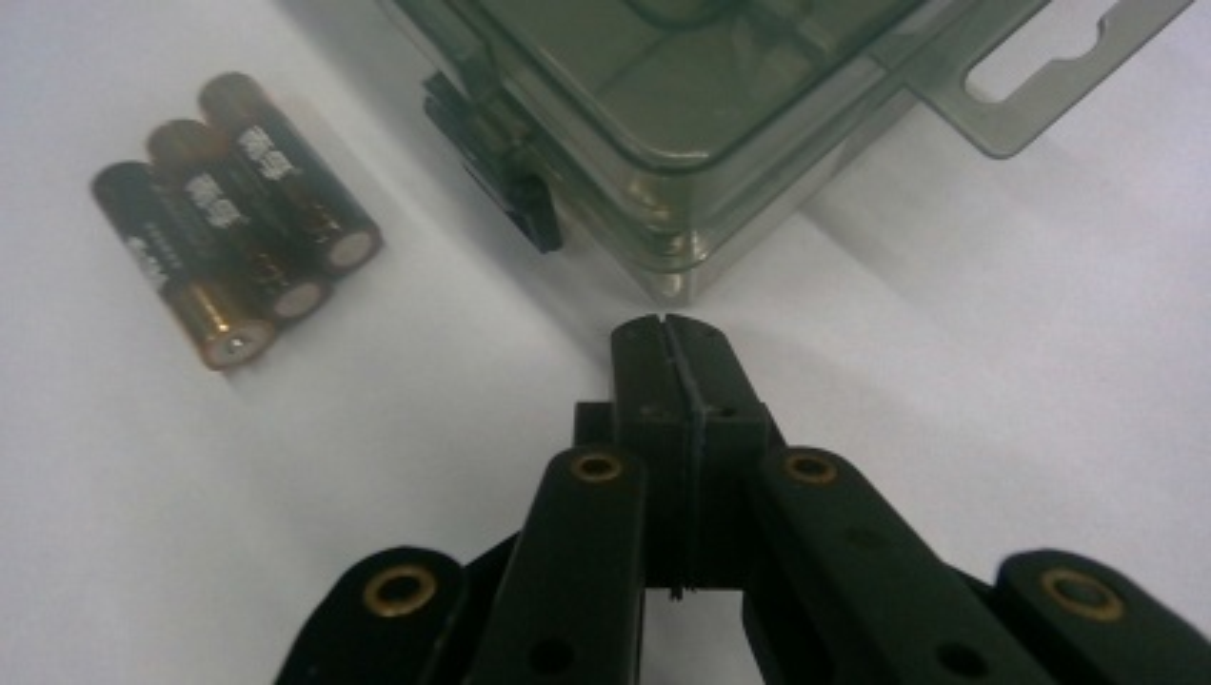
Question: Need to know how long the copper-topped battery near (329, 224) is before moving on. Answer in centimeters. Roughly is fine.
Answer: 5 centimeters

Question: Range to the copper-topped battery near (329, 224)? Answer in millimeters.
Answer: 119 millimeters

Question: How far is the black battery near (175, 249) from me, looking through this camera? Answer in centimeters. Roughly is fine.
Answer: 12 centimeters

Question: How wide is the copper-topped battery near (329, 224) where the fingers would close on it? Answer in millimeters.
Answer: 12 millimeters

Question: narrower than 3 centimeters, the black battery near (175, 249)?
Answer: yep

